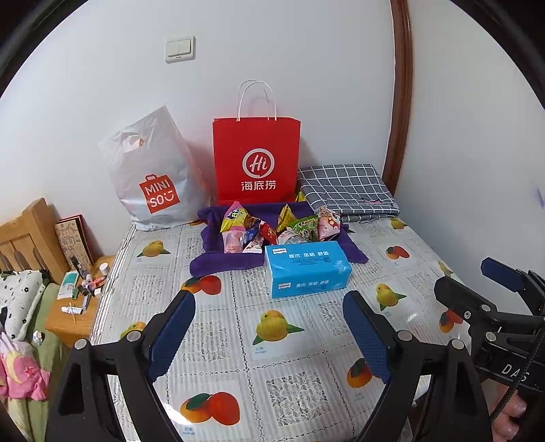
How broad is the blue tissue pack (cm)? 10.0cm
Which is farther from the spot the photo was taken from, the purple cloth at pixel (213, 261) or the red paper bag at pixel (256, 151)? the red paper bag
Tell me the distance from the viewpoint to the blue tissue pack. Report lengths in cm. 36.3cm
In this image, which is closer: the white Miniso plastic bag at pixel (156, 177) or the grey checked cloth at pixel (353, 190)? the white Miniso plastic bag
